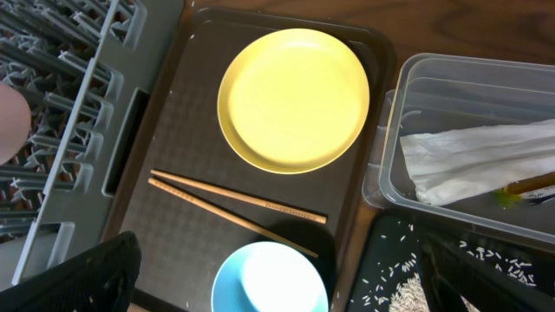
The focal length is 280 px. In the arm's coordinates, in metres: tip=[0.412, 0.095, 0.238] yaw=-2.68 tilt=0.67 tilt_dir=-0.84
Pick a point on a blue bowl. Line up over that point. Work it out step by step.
Blue bowl: at (269, 280)
Where the gripper would land: (319, 228)
Gap right in the image ≈ -0.057 m
Gap up in the image ≈ -0.059 m
Image right, in the arm's axes = (cos(yaw), sin(yaw)) = (cos(-2.68), sin(-2.68)) = (-0.895, -0.445)
Image up, in the arm's axes = (-sin(yaw), cos(yaw)) = (0.445, -0.895)
Move = gap right × image right + gap up × image up = -0.057 × (-0.895, -0.445) + (-0.059) × (0.445, -0.895) = (0.025, 0.078) m
Goal = tip + move = (0.412, 0.095) + (0.025, 0.078) = (0.437, 0.173) m
Length of the move = √(0.025² + 0.078²) = 0.082 m
Lined up already (within 0.02 m)? 0.082 ≥ 0.02, so no
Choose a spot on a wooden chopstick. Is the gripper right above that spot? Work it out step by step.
Wooden chopstick: at (266, 204)
Where the gripper would land: (319, 228)
Gap right in the image ≈ -0.062 m
Gap up in the image ≈ 0.028 m
Image right, in the arm's axes = (cos(yaw), sin(yaw)) = (cos(-2.68), sin(-2.68)) = (-0.895, -0.445)
Image up, in the arm's axes = (-sin(yaw), cos(yaw)) = (0.445, -0.895)
Move = gap right × image right + gap up × image up = -0.062 × (-0.895, -0.445) + 0.028 × (0.445, -0.895) = (0.068, 0.003) m
Goal = tip + move = (0.412, 0.095) + (0.068, 0.003) = (0.480, 0.098) m
Length of the move = √(0.068² + 0.003²) = 0.068 m
Lined up (within 0.02 m)? 0.068 ≥ 0.02, so no
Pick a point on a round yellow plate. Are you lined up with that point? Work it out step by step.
Round yellow plate: at (293, 96)
Where the gripper would land: (319, 228)
Gap right in the image ≈ -0.027 m
Gap up in the image ≈ 0.163 m
Image right, in the arm's axes = (cos(yaw), sin(yaw)) = (cos(-2.68), sin(-2.68)) = (-0.895, -0.445)
Image up, in the arm's axes = (-sin(yaw), cos(yaw)) = (0.445, -0.895)
Move = gap right × image right + gap up × image up = -0.027 × (-0.895, -0.445) + 0.163 × (0.445, -0.895) = (0.097, -0.134) m
Goal = tip + move = (0.412, 0.095) + (0.097, -0.134) = (0.509, -0.039) m
Length of the move = √(0.097² + (-0.134)²) = 0.165 m
Lined up (within 0.02 m)? 0.165 ≥ 0.02, so no
